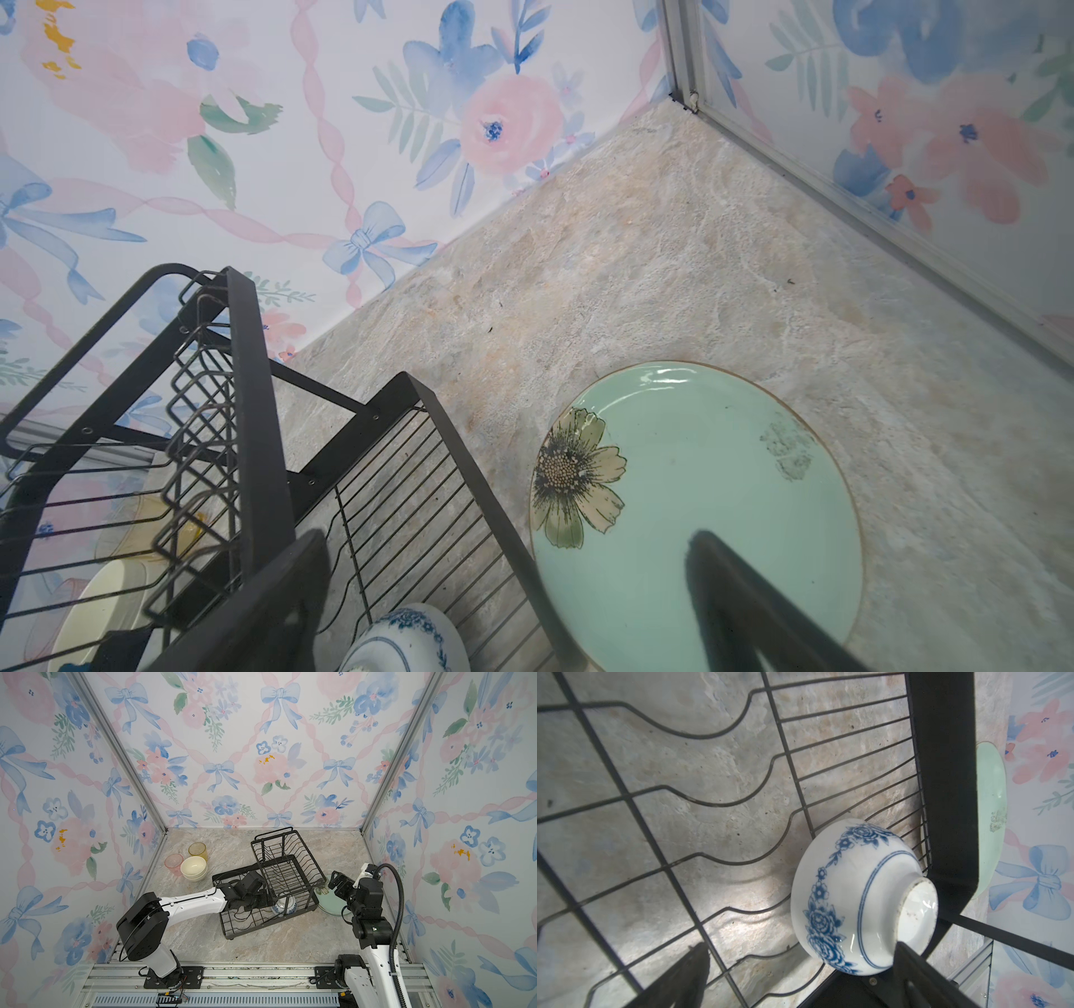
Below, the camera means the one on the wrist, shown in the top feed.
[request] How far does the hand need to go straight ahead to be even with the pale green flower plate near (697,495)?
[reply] 12.7 cm
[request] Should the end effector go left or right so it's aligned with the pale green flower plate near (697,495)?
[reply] right
